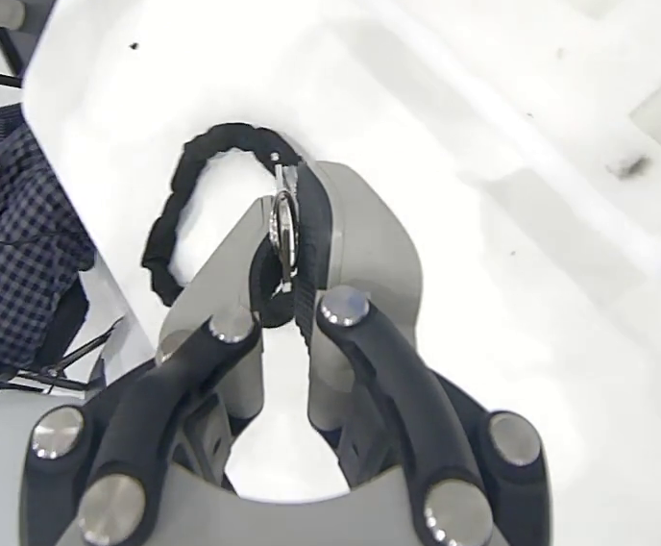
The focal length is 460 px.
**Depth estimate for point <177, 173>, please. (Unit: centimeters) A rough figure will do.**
about 42 cm

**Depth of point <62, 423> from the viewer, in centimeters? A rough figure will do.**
about 8 cm

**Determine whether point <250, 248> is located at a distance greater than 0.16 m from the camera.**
no

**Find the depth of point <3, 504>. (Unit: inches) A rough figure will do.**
about 16 in

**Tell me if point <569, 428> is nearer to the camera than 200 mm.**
no

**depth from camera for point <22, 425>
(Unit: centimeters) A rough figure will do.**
about 46 cm

